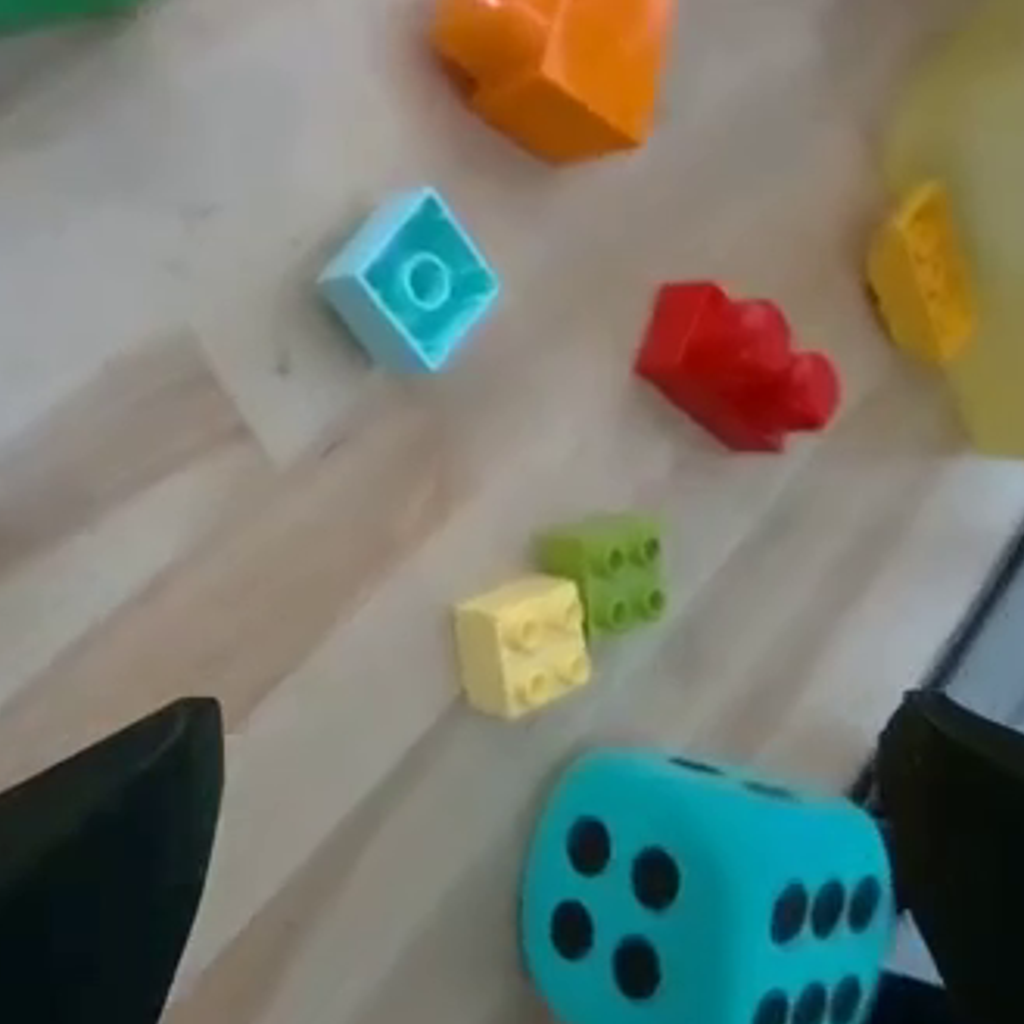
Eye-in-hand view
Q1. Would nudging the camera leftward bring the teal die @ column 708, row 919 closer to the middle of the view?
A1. no

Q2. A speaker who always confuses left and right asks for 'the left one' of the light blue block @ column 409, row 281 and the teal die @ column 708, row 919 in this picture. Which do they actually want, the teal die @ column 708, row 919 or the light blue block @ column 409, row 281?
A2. the teal die

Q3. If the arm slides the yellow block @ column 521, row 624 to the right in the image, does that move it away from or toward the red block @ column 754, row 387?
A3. toward

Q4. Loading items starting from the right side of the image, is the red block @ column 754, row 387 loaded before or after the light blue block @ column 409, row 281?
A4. before

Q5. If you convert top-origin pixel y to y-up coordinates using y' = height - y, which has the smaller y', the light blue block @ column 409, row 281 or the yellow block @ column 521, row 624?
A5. the yellow block

